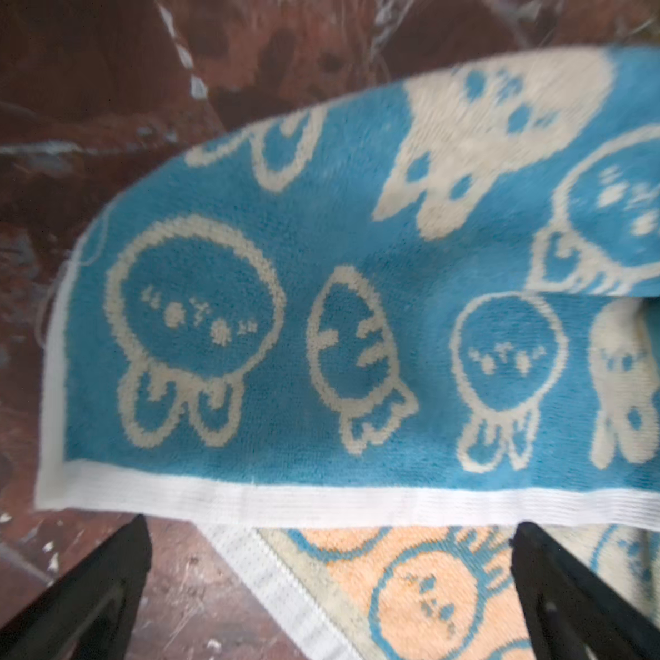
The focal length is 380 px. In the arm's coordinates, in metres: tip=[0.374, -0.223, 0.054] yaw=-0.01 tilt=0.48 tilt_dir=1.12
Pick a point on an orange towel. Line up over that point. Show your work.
Orange towel: pixel (431, 595)
Spot straight below the gripper: (303, 491)
Error right in the picture ≈ 0.051 m
Error up in the picture ≈ -0.047 m
Picture right, in the arm's axes = (cos(yaw), sin(yaw)) = (cos(-0.01), sin(-0.01)) = (1.000, -0.010)
Picture up, in the arm's axes = (-sin(yaw), cos(yaw)) = (0.010, 1.000)
Move = error right × picture right + error up × picture up = 0.051 × (1.000, -0.010) + (-0.047) × (0.010, 1.000) = (0.051, -0.048) m
New position = tip + move = (0.374, -0.223) + (0.051, -0.048) = (0.425, -0.271) m
Length of the move = √(0.051² + (-0.048)²) = 0.070 m
Lined up before the move (within 0.02 m)? 0.070 ≥ 0.02, so no
